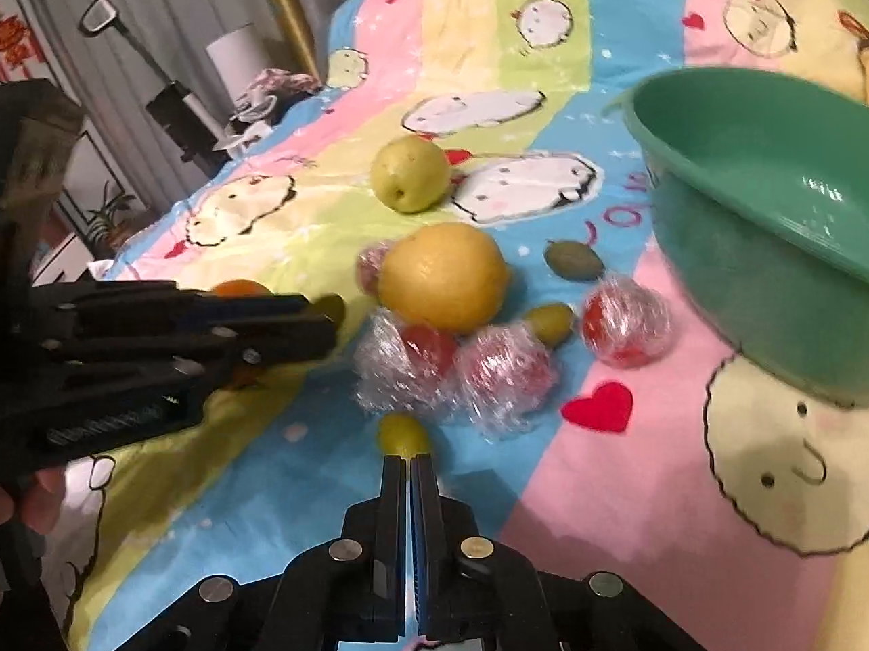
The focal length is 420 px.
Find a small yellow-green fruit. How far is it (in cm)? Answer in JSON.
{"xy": [402, 435], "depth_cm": 14.7}
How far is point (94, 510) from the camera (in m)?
0.181
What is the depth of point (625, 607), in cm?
5.8
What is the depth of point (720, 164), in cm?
18.0
